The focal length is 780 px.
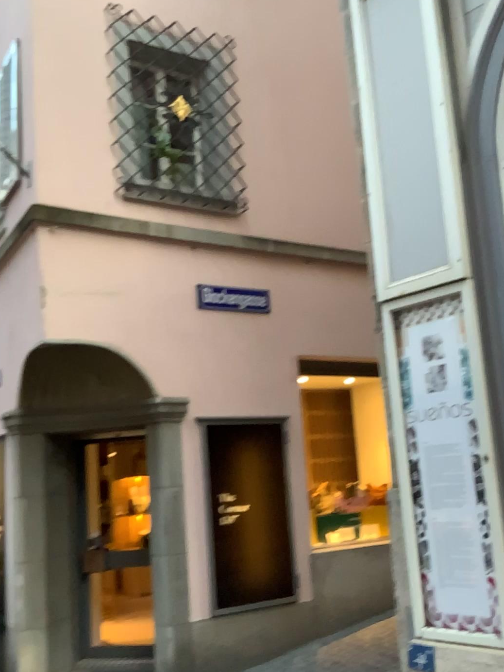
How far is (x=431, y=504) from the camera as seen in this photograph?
361 centimetres

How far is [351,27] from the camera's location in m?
4.23

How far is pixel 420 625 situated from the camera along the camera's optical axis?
359 centimetres

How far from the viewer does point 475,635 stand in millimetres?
3367

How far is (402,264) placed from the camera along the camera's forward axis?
3.82 m

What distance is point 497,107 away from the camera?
3.56 meters

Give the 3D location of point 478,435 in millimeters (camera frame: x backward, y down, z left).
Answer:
(-3428, 437, -997)

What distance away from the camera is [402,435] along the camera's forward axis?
12.3 feet

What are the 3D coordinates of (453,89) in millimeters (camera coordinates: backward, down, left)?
(-3718, -1164, -953)

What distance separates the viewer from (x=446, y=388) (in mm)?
3605

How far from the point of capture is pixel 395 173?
12.7ft
